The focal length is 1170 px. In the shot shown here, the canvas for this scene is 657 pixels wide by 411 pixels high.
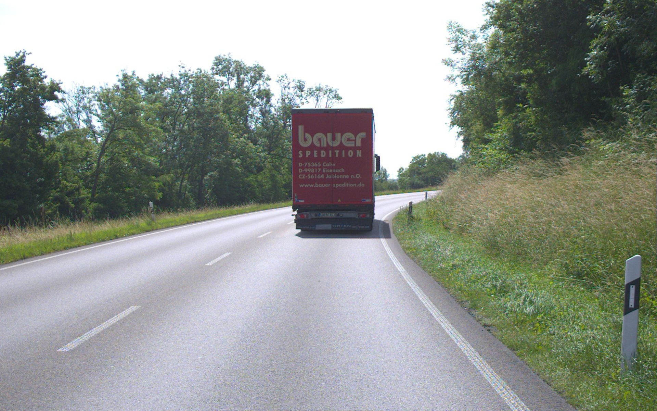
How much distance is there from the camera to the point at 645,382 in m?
8.64

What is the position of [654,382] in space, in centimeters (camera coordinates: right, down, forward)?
(244, 134, 873)

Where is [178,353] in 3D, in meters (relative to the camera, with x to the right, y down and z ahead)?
(-1.36, 1.39, 10.77)

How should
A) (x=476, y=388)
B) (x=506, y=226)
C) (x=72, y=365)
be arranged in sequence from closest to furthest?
(x=476, y=388)
(x=72, y=365)
(x=506, y=226)

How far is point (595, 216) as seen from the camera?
17431mm

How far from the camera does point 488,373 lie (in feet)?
31.9

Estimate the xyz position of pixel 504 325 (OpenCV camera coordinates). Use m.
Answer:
(1.99, 1.37, 13.06)

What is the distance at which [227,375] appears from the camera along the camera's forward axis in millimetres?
9455

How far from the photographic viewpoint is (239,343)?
11.5m

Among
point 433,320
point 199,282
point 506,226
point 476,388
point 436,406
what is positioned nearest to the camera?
point 436,406

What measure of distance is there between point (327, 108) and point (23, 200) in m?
40.1

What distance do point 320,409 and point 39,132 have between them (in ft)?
230

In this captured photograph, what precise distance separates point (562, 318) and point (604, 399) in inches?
184

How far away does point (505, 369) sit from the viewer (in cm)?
988

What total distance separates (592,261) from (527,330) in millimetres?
5265

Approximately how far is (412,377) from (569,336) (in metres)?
2.88

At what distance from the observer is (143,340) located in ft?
38.0

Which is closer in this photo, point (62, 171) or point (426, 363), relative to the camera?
point (426, 363)

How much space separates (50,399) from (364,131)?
27.8 meters

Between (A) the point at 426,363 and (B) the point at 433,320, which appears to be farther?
(B) the point at 433,320

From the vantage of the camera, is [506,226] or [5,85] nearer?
[506,226]

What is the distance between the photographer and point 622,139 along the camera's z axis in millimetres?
25626

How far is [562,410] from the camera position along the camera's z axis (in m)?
8.10
